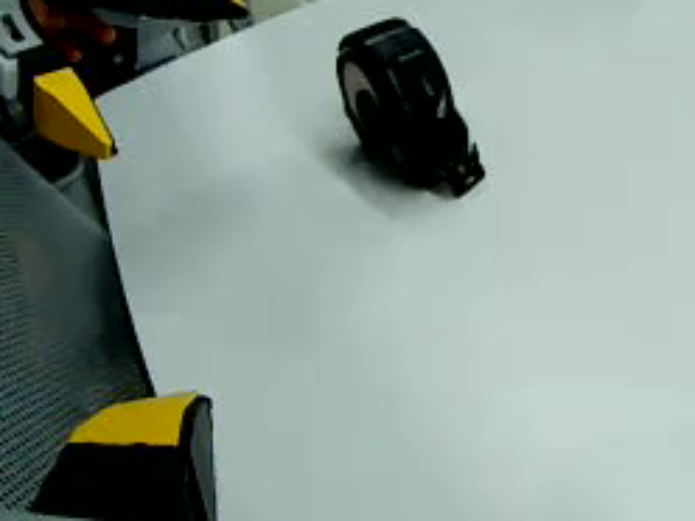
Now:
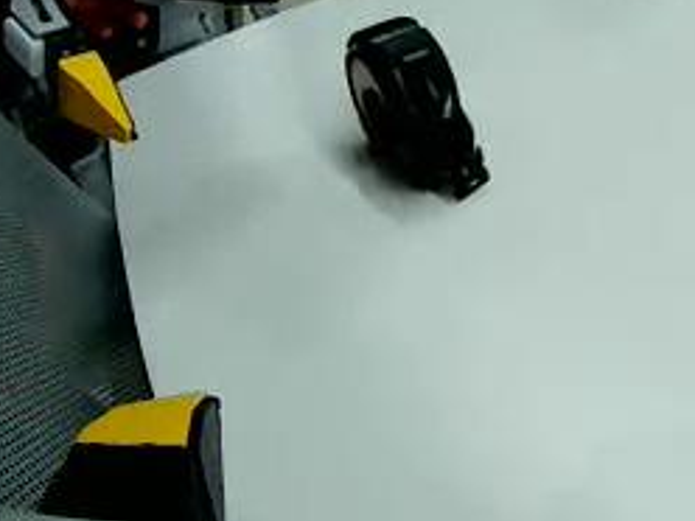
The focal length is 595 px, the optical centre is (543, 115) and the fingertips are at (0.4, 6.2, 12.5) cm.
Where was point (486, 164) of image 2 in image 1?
[482, 161]
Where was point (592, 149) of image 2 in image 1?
[584, 144]
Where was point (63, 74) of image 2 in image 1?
[39, 92]
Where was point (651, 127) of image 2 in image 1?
[641, 121]
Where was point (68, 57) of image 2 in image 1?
[44, 74]
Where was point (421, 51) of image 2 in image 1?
[415, 51]
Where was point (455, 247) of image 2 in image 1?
[450, 246]
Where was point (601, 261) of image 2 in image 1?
[600, 252]
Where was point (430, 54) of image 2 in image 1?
[423, 54]
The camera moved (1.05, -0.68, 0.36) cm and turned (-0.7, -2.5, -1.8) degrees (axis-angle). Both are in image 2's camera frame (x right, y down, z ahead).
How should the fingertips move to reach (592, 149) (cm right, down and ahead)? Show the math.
Match in image 1: (584, 144)
Lens distortion: small
Without the rotation = (584, 144) rotated by (0.7, 2.5, 1.8) degrees = (609, 139)
Parallax in x = 609 - 592 = 17 px
Pixels from centre = 609 - 543 = 66 px
Depth = (focal length * move right - pixels from centre * move ahead) / parallax = (595 * 1.05 - 66 * 0.36) / 17 = (624.75 - 23.76) / 17 = 600.99 / 17 = 35.4 cm
Right of the camera = (x - centre x) * depth / focal length = (592 - 543) * 35.4 / 595 = 2.9 cm
Down from the camera = (y - centre y) * depth / focal length = (149 - 115) * 35.4 / 595 = 2.0 cm
Offset = (right, down, depth) - fingertips = (2.9, 2.0, 35.4) - (0.4, 6.2, 12.5) = (2.5, -4.2, 22.9) cm
Between the fingers? no
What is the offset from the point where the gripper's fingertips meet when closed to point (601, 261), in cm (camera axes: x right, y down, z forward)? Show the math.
Match in image 1: (600, 252)
Lens distortion: small
Without the rotation = (600, 252) rotated by (0.7, 2.5, 1.8) degrees = (622, 247)
Parallax in x = 622 - 601 = 21 px
Pixels from centre = 622 - 543 = 79 px
Depth = (focal length * move right - pixels from centre * move ahead) / parallax = (595 * 1.05 - 79 * 0.36) / 21 = (624.75 - 28.44) / 21 = 596.31 / 21 = 28.4 cm
Right of the camera ~ 2.8 cm
Down from the camera ~ 7.2 cm
Offset = (right, down, depth) - fingertips = (2.8, 7.2, 28.4) - (0.4, 6.2, 12.5) = (2.4, 1.0, 15.9) cm
Between the fingers? no
